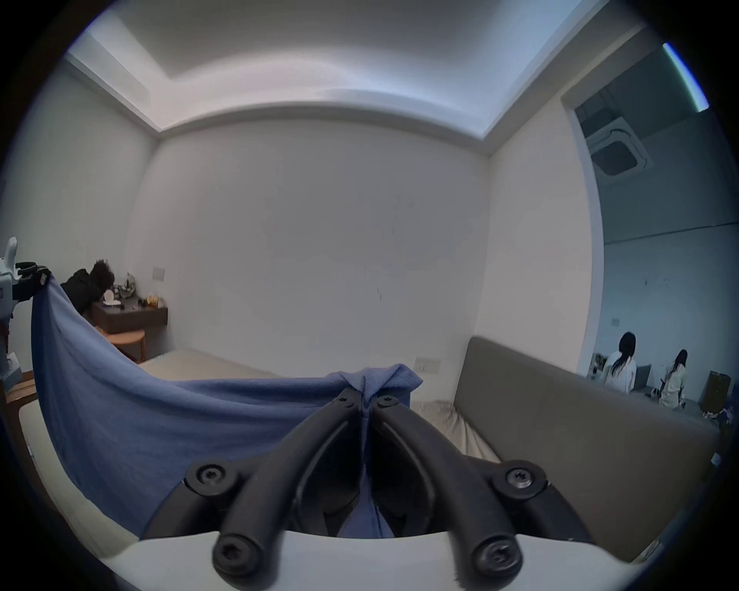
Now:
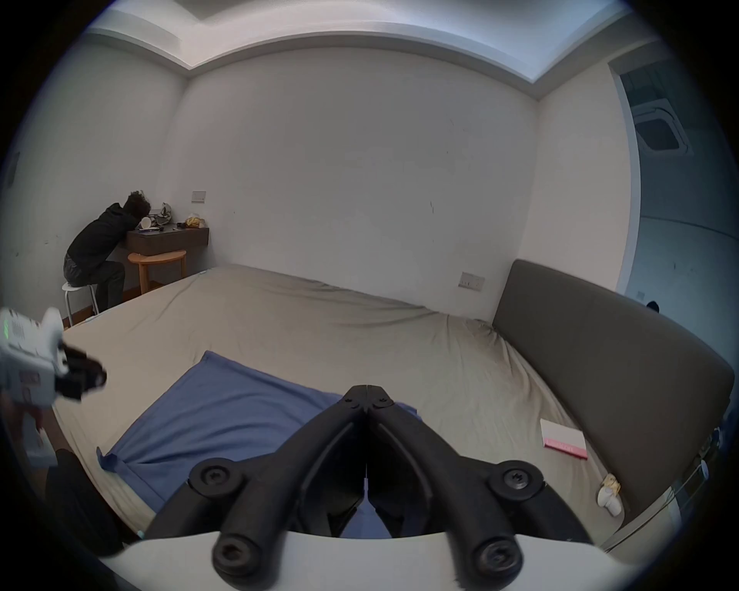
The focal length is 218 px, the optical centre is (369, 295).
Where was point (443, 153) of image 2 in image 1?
[390, 236]
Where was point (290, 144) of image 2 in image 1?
[240, 230]
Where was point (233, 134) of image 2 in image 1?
[190, 212]
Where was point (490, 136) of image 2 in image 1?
[440, 210]
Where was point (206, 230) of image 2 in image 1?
[164, 310]
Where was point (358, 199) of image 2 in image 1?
[305, 290]
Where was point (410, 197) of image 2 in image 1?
[356, 287]
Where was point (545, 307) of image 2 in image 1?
[503, 390]
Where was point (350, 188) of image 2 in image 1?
[297, 279]
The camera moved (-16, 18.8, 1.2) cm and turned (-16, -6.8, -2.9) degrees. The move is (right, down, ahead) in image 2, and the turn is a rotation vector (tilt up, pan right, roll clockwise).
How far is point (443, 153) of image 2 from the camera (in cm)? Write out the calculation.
Match in image 1: (390, 236)
Lens distortion: too large to triangulate
Estimated depth: about 115.0 cm
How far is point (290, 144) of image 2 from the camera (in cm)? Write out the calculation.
Match in image 1: (240, 230)
Lens distortion: too large to triangulate
Estimated depth: about 118.5 cm
